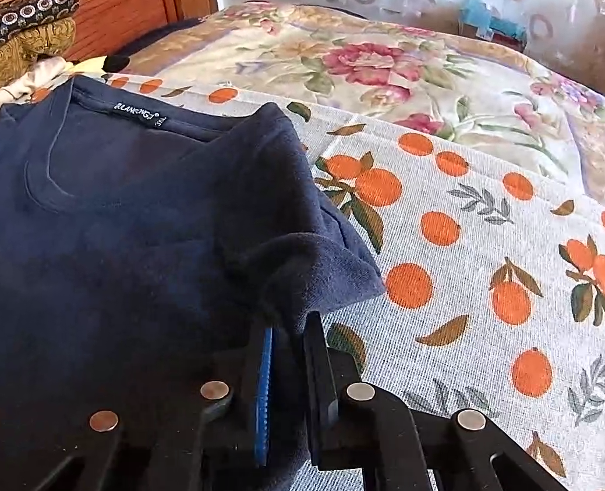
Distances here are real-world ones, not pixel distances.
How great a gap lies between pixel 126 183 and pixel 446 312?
171 mm

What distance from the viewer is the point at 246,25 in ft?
3.111

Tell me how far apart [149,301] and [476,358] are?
0.131m

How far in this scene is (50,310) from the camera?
0.133 metres

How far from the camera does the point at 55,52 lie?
0.271 meters

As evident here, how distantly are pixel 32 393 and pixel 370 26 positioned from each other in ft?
3.973

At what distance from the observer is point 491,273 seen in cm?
14.4

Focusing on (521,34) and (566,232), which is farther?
(521,34)

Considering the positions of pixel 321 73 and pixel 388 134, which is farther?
pixel 321 73

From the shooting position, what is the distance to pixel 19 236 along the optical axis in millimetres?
159

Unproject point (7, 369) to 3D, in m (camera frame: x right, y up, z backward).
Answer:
(-0.130, -0.057, -0.113)

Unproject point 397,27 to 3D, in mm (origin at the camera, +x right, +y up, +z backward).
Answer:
(315, 702, -989)

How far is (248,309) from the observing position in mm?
130

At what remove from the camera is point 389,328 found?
0.132m

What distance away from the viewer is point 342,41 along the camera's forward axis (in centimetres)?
90.5

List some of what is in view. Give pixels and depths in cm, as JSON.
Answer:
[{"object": "orange-patterned cloth", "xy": [492, 253], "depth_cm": 15.0}]

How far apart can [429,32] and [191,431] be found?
1227 millimetres

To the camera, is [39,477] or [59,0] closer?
[39,477]
